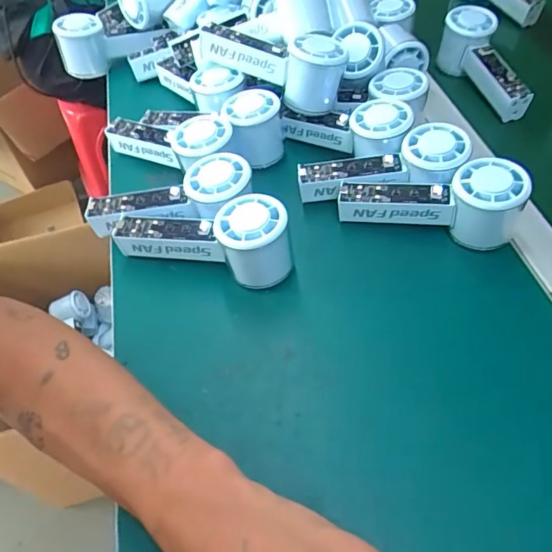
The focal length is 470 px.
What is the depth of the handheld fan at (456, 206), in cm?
40.8
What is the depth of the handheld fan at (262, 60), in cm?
47.0
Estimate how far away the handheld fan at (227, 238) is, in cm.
39.5
